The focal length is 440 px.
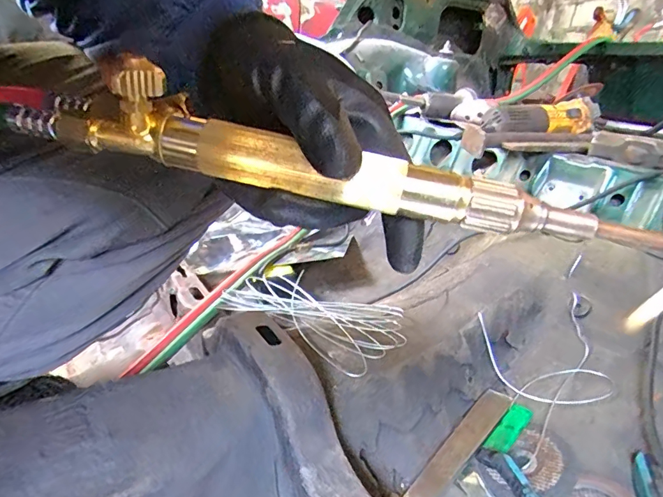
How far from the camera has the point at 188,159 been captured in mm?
223

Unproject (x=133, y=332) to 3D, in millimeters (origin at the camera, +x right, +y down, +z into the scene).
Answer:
(-316, 134, 722)

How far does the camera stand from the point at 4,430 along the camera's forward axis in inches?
13.57

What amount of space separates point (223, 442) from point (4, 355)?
20.4 cm

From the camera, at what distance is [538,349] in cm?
53.9

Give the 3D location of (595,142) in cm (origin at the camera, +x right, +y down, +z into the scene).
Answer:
(40.1, -16.1, 64.9)

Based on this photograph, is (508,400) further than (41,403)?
Yes

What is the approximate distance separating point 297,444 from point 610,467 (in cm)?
31.2

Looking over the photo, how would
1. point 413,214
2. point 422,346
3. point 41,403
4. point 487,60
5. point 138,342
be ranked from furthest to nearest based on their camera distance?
point 487,60
point 138,342
point 422,346
point 41,403
point 413,214

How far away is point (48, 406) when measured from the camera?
372 mm

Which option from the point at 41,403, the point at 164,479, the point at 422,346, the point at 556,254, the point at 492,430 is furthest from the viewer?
the point at 556,254

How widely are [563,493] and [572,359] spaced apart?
0.173 m

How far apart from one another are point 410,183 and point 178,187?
208 millimetres

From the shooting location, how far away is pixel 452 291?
598 millimetres

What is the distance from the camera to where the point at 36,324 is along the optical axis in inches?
14.72

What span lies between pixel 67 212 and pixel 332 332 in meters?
0.280

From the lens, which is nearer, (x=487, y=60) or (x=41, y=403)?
(x=41, y=403)

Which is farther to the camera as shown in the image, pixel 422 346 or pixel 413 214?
pixel 422 346

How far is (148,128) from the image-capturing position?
21.4cm

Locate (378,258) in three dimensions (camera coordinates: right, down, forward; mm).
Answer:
(89, 18, 828)

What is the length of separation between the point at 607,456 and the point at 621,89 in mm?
1223

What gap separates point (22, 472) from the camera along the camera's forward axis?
0.313 meters

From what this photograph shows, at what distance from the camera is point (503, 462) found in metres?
0.409
